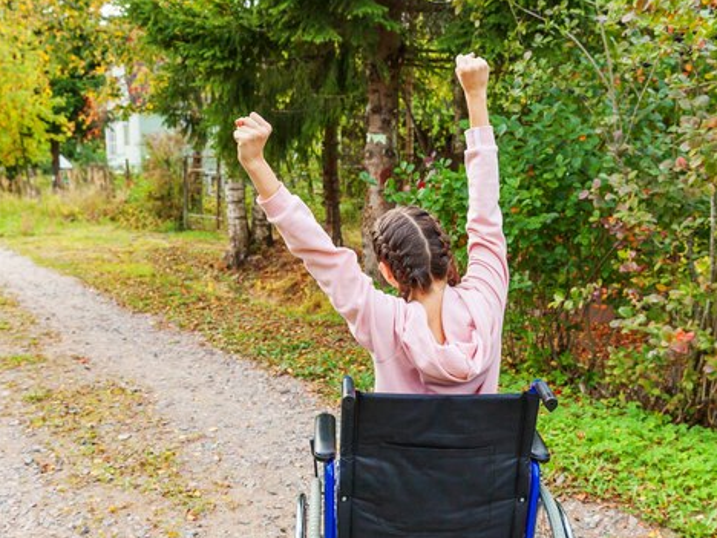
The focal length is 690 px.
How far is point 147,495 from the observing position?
12.7 feet

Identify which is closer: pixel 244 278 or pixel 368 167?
pixel 368 167

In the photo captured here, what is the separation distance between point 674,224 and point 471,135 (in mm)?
2517

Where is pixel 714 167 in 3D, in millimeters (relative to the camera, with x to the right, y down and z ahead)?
(1768, -502, 3367)

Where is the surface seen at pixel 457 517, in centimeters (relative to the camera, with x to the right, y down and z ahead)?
(30, 75, 204)

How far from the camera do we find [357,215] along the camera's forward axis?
14733 millimetres

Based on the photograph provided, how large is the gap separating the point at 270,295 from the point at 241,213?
2174 mm

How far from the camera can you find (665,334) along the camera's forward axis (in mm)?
3620

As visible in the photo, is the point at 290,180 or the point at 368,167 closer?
the point at 368,167

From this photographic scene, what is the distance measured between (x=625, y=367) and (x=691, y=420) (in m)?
0.54

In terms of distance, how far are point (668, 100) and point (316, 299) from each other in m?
5.14

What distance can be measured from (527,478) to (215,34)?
5658 mm

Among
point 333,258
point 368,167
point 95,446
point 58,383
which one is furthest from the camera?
point 368,167

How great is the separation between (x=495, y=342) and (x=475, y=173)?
546 millimetres

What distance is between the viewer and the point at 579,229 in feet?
15.7

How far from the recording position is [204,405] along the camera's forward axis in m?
5.41

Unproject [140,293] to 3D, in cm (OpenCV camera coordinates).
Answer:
(-296, 33, 941)

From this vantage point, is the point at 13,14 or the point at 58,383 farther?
the point at 13,14

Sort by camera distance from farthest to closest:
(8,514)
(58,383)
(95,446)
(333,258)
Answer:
(58,383), (95,446), (8,514), (333,258)

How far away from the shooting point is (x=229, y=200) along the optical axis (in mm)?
10953

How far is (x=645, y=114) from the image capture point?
4.29 meters

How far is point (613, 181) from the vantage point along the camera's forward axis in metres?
3.76

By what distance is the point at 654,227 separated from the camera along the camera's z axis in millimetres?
4010
